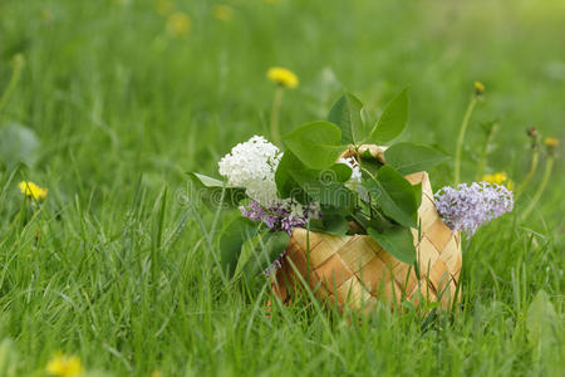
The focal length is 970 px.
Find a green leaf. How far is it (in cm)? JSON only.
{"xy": [313, 182], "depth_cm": 104.3}
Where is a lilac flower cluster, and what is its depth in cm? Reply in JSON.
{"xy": [281, 214], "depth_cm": 108.1}
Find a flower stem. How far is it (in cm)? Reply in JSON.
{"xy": [462, 137], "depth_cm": 143.5}
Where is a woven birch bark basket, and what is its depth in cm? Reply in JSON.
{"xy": [373, 264], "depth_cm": 105.1}
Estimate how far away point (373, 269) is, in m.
1.050
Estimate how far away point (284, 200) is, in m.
1.070
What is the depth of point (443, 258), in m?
1.083
